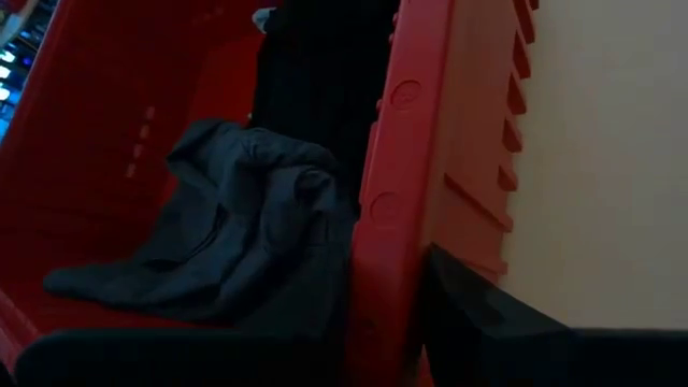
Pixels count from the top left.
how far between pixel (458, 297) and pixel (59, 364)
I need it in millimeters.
63 mm
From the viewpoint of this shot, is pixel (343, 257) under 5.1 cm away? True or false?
false
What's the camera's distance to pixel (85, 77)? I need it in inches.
16.2 in
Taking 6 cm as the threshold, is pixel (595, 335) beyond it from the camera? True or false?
false
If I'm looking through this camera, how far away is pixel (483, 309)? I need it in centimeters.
6.4 cm
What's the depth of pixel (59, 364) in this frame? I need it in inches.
1.4 in
